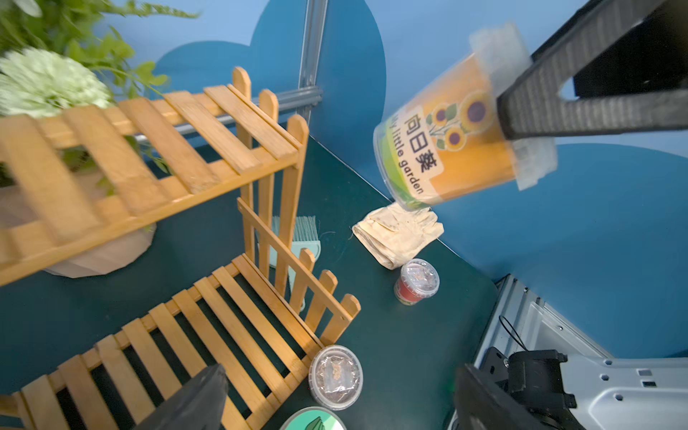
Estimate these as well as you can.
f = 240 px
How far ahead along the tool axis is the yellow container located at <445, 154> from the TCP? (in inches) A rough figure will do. 2 in along the approach axis.
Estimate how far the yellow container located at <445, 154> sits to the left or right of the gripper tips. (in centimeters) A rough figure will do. I'd say 5 cm to the right.
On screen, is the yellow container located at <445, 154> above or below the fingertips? In the image, the yellow container located at <445, 154> is above the fingertips.
